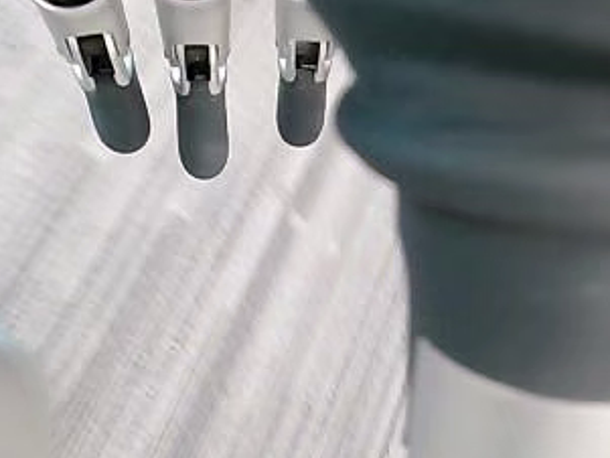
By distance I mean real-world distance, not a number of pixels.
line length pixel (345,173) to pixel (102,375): 38.5 cm
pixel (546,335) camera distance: 6.4 cm
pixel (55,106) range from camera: 55.2 cm
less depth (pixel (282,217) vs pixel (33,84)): Pixel (33,84)
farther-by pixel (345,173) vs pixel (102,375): 22.8 cm
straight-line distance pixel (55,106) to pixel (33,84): 2.7 cm
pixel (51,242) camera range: 53.1 cm
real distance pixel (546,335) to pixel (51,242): 53.2 cm
